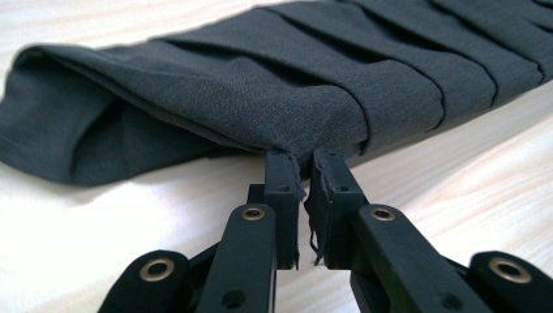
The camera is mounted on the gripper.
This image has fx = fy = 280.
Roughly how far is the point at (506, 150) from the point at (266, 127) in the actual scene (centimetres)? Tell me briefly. roughly 19.5 cm
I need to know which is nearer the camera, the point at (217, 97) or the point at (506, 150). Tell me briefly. The point at (217, 97) is in front.
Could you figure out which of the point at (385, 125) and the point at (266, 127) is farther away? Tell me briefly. It would be the point at (385, 125).
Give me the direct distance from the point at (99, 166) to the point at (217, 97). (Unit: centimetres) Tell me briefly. They're about 9.1 cm apart.
